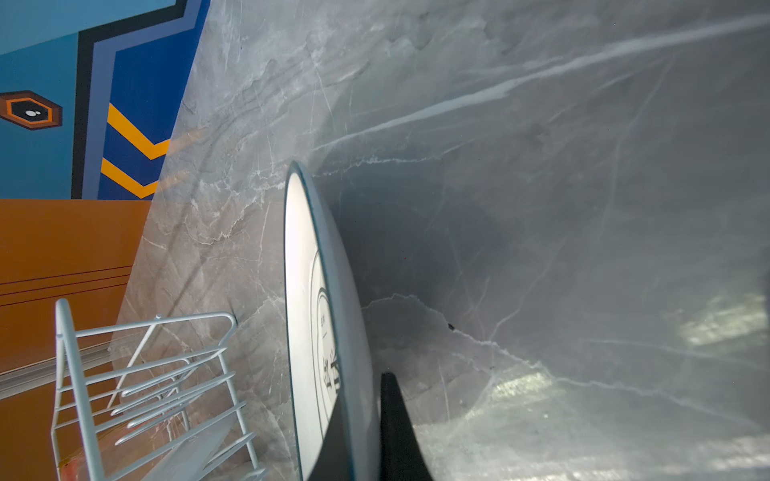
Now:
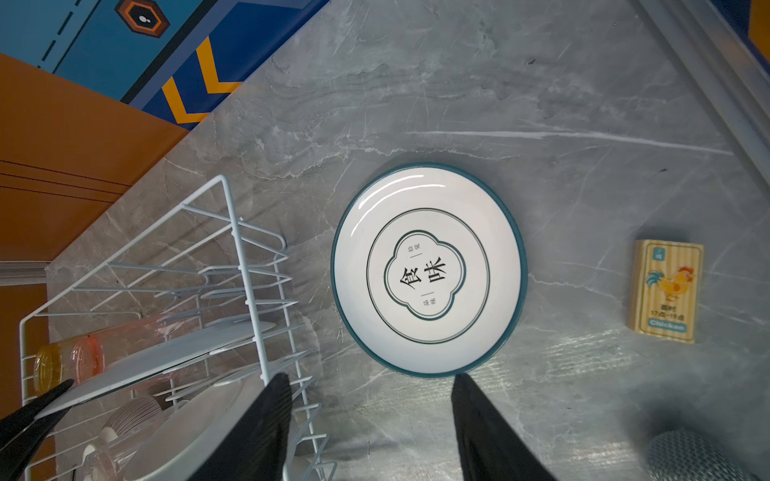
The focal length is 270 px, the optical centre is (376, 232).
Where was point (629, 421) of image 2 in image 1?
out of view
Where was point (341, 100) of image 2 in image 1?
[243, 127]
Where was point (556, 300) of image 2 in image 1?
[603, 418]
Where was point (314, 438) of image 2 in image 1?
out of view
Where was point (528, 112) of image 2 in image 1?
[471, 53]
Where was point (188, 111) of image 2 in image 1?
[143, 183]
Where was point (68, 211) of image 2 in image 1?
[99, 301]
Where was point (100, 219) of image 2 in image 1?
[123, 302]
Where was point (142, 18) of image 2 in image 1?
[30, 113]
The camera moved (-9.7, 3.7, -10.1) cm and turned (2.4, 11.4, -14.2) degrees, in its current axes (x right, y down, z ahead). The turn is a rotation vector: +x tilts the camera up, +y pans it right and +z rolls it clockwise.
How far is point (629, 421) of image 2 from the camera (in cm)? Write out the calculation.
Match in image 1: out of view, so can't triangulate
Depth by eye ≈ 19.0 cm
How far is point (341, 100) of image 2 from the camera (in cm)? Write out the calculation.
Match in image 1: (243, 127)
Lens distortion: small, but non-square pixels can throw off triangulation
Depth by eye ≈ 31.6 cm
